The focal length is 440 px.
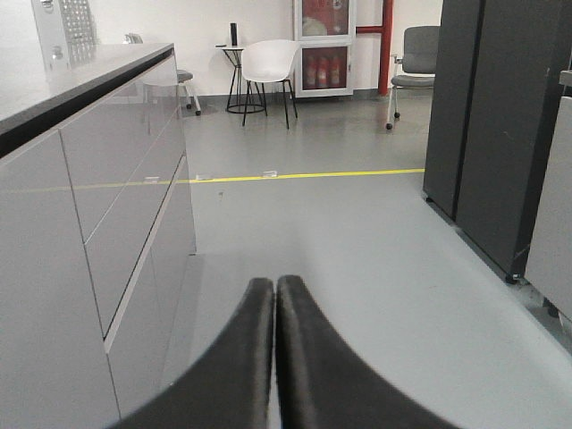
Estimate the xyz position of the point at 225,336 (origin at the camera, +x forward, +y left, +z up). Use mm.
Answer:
(86, 9, -27)

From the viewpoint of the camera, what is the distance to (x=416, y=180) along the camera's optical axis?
9.329ft

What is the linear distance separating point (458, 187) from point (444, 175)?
12.5cm

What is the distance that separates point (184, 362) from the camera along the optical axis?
1400 mm

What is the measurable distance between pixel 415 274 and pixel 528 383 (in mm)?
608

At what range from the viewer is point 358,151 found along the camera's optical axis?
344.4 centimetres

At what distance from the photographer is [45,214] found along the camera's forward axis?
0.57 metres

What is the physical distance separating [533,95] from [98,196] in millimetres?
1449

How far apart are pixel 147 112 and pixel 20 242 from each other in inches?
27.53

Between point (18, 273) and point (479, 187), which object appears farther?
point (479, 187)

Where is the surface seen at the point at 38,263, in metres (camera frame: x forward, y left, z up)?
(0.553, 0.292, -0.085)

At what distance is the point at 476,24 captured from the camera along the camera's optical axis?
6.074ft

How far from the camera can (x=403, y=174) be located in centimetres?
293.9

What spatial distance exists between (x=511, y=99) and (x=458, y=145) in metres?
0.45

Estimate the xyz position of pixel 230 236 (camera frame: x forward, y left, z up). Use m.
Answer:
(2.187, 0.218, -0.205)

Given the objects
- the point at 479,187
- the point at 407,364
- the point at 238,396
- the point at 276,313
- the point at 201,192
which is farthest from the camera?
the point at 201,192

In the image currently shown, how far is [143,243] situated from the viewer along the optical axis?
1.05 metres

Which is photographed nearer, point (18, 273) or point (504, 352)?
point (18, 273)

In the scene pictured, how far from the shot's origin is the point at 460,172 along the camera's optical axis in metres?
2.10

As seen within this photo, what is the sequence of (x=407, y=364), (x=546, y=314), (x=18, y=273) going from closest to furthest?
(x=18, y=273), (x=407, y=364), (x=546, y=314)

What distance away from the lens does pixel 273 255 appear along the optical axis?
78.89 inches

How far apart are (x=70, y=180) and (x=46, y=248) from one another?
0.12m

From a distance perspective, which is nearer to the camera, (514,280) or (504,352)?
(504,352)
